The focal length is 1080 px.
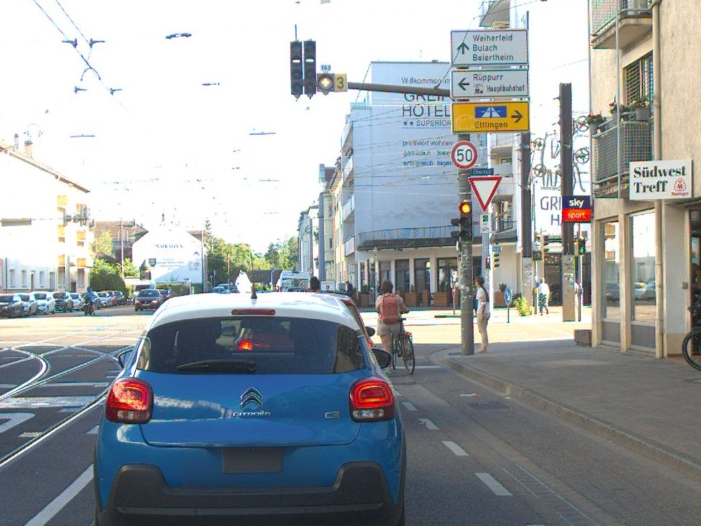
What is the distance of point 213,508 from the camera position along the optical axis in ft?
17.8

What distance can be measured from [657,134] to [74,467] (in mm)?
12969

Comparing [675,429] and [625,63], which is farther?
[625,63]

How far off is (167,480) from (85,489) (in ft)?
10.7

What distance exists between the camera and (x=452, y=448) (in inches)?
415

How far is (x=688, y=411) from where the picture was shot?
11.7 meters

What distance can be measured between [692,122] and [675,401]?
652cm

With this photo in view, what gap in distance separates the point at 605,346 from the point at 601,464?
13831mm

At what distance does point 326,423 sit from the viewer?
18.3ft

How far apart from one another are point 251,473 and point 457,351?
65.6 feet

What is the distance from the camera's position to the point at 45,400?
48.6 ft

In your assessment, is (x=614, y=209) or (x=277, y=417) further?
(x=614, y=209)

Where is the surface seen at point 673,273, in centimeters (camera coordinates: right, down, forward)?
(566, 17, 1880)

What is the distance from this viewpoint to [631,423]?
11.0m

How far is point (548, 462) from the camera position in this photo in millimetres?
9769

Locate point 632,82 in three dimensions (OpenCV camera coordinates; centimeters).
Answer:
(552, -336, 2110)

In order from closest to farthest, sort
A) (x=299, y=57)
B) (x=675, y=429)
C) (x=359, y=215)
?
(x=675, y=429) → (x=299, y=57) → (x=359, y=215)

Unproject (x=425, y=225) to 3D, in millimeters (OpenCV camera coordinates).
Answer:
(5195, -2413, 74320)

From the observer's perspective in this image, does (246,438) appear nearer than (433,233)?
Yes

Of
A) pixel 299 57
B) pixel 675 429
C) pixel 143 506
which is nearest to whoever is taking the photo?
pixel 143 506

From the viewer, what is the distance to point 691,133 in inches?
695

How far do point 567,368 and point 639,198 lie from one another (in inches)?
116

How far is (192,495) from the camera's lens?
17.7ft
